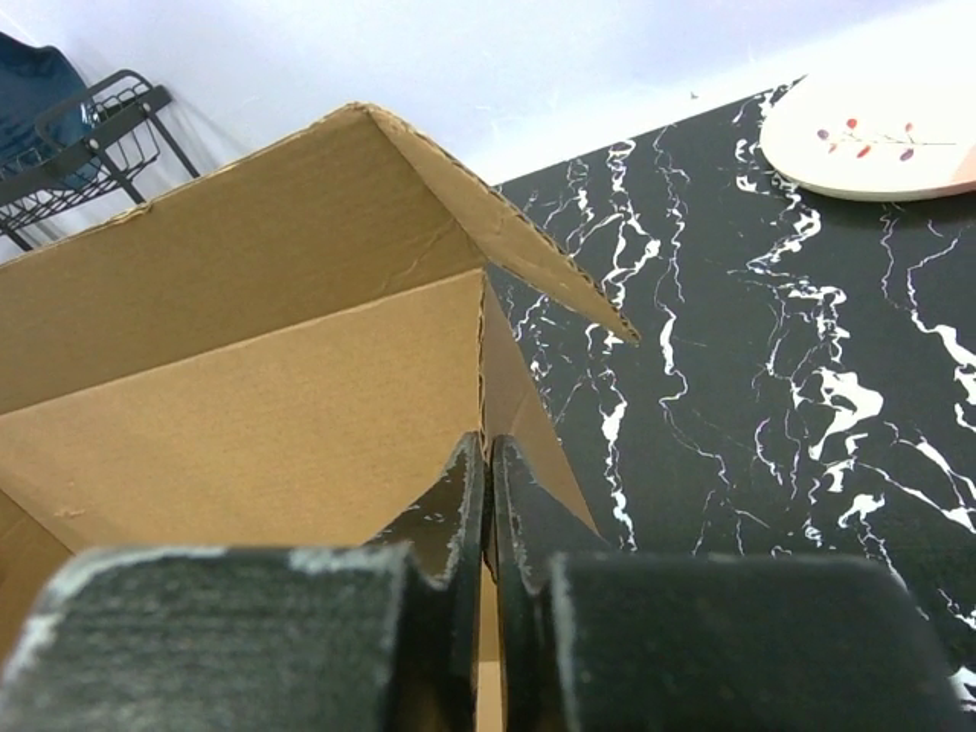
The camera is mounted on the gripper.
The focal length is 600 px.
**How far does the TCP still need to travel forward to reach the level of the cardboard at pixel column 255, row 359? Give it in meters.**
0.039

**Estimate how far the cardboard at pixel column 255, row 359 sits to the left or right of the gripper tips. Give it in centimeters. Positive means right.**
-7.1

